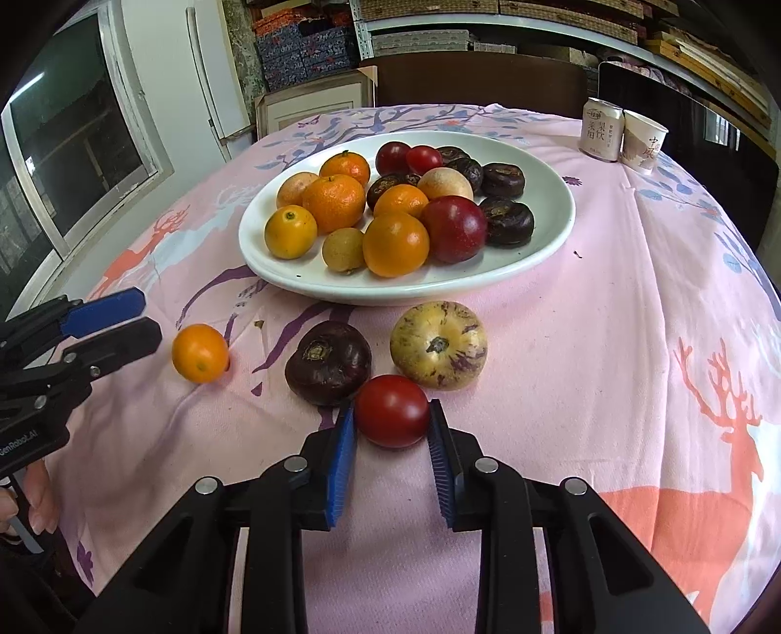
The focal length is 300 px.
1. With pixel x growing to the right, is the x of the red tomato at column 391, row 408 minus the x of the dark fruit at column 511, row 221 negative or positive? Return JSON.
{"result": "negative"}
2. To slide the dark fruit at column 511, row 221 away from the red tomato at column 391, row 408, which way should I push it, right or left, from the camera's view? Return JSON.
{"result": "right"}
